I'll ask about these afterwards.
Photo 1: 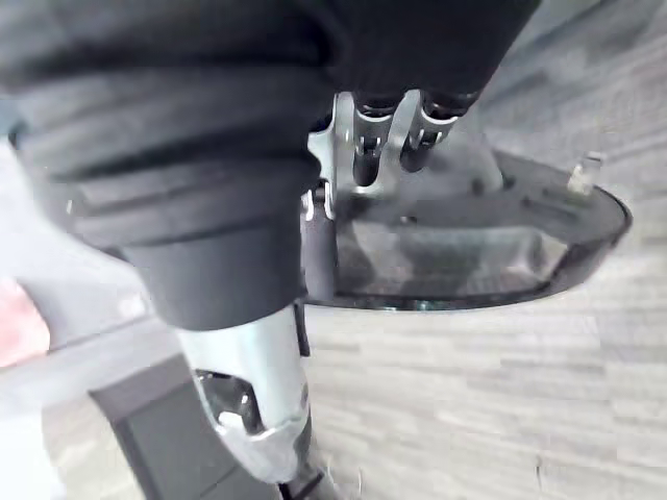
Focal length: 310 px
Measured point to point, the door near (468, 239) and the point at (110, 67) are 8 inches apart.
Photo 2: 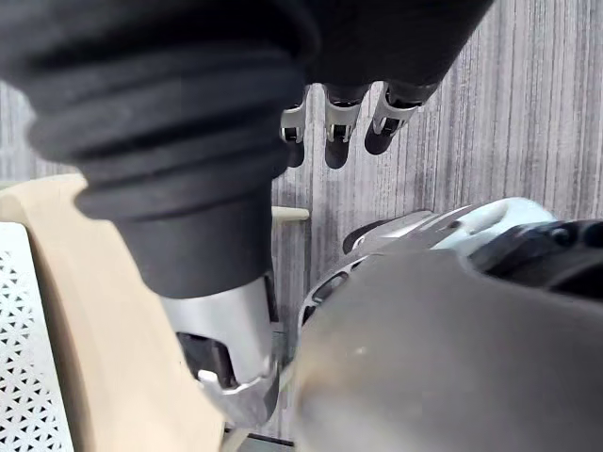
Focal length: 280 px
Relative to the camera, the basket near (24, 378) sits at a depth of 9 inches.
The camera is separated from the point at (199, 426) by 9 inches.
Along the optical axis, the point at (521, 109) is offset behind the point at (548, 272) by 16 inches.
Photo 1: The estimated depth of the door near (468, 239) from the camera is 8 inches.
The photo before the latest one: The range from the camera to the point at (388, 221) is 9 inches.
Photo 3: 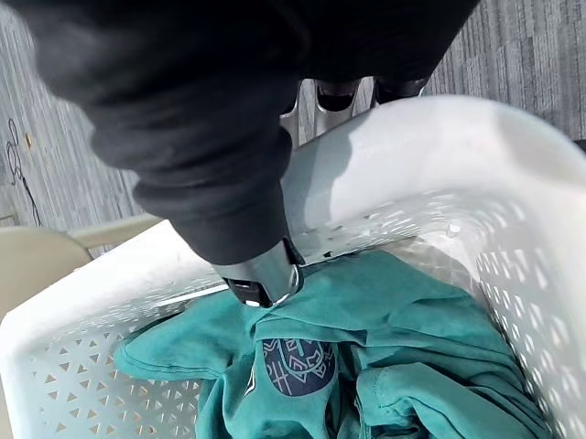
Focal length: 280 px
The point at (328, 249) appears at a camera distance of 5 inches.
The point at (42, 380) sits 6 inches from the camera.
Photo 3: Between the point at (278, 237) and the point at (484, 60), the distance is 26 inches.
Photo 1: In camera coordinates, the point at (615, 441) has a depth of 22 inches.
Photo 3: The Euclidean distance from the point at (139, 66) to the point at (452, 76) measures 26 inches.
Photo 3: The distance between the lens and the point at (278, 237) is 3 inches.
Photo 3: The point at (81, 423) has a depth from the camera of 7 inches.
